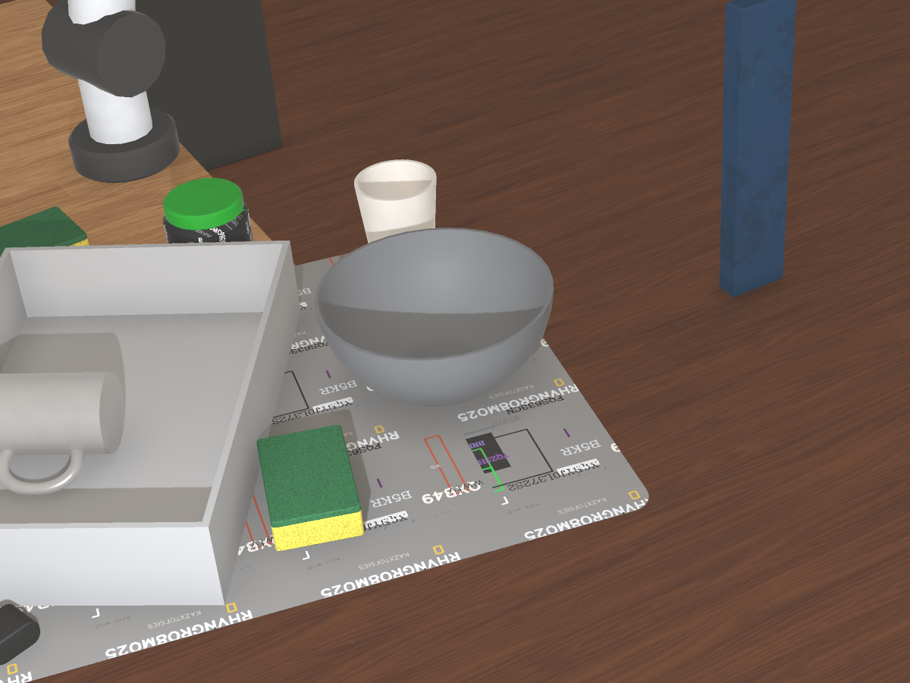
Question: So how far is the surface at (276, 441) from the bowl at pixel (435, 313), in m?
Answer: 0.22 m

Question: distance from the surface at (330, 19) to the mug at pixel (58, 421), in m?
Answer: 2.91 m

Question: Give the 3D distance separating the sponge at pixel (309, 488) and the surface at (796, 609). Answer in m.
Answer: 1.24 m

Question: Distance between the surface at (19, 580) and the surface at (588, 506) please
Answer in m.
Answer: 0.42 m

Question: Tell me the distance from the viewpoint to the bowl at pixel (435, 313). Answer in m.
Answer: 1.46 m

Question: What's the distance between the surface at (889, 121) and the surface at (77, 501), in m?
Answer: 2.53 m

Question: which is deeper the surface at (330, 19) or the surface at (77, 501)
Answer: the surface at (330, 19)

